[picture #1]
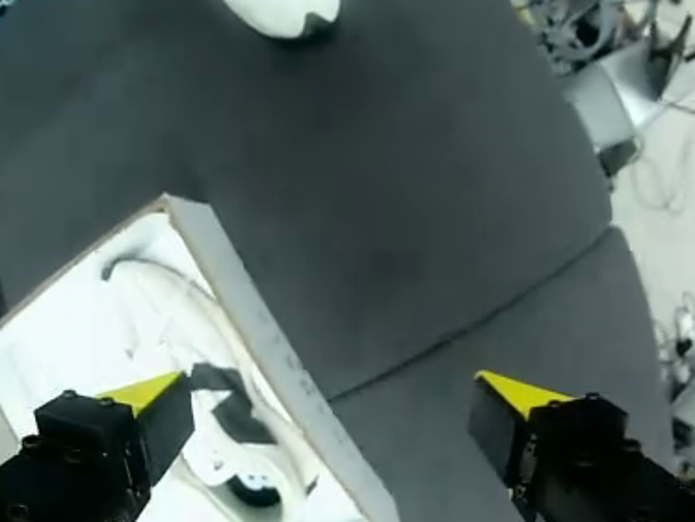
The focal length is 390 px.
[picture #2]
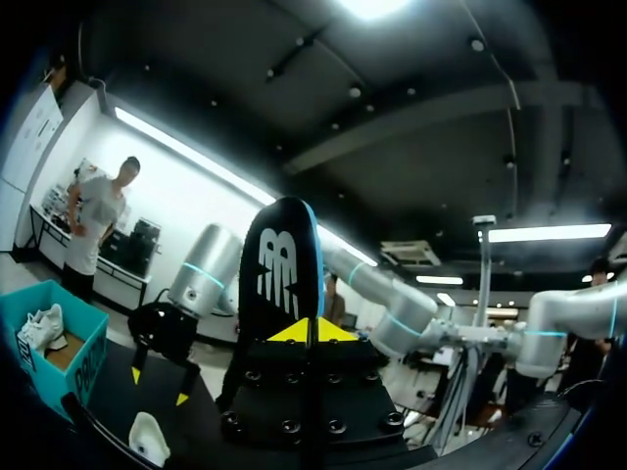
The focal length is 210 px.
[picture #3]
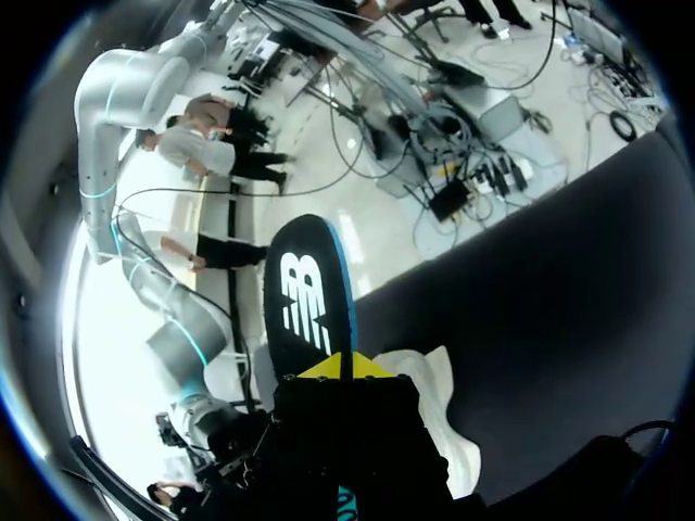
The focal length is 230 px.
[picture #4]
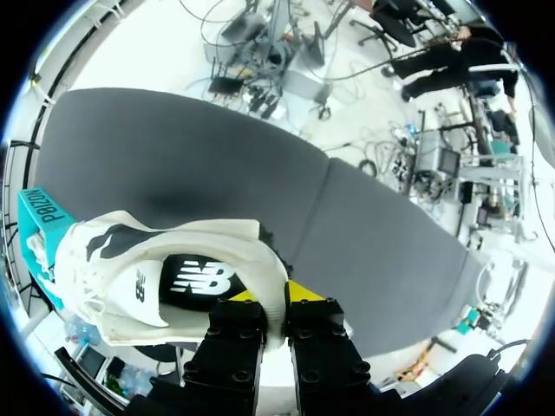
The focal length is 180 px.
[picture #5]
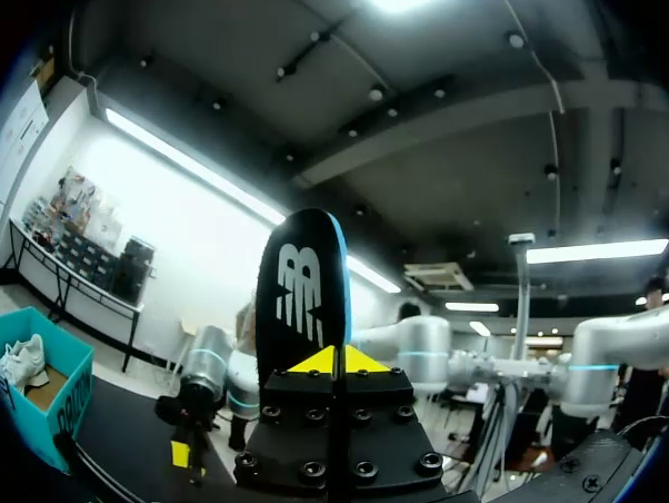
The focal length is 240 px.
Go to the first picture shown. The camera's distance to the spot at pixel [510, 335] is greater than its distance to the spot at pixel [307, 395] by 2.0 inches.
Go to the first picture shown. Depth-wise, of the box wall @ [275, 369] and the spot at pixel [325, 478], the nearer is the box wall @ [275, 369].
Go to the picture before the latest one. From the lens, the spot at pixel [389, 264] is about 19.8 inches away.
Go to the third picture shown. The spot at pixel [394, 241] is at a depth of 49.6 inches.
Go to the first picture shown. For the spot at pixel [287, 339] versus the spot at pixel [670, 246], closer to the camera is the spot at pixel [287, 339].
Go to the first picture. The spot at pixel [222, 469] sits 11.0 inches from the camera.
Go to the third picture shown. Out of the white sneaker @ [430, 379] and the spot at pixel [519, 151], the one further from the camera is the spot at pixel [519, 151].
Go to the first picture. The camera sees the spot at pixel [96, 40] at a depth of 13.2 inches.
